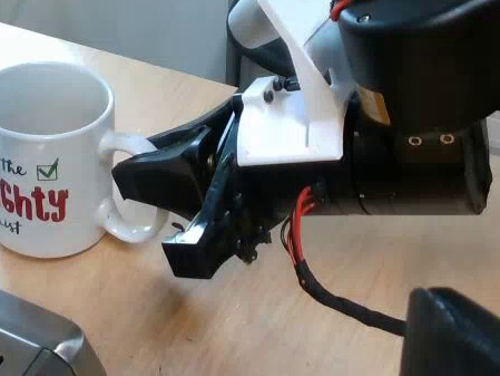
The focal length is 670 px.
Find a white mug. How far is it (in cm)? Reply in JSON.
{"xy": [41, 164], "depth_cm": 36.2}
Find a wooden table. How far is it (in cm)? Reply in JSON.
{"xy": [260, 359], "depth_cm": 37.5}
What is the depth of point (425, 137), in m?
0.265
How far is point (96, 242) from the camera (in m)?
0.433
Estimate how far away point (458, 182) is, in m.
0.272
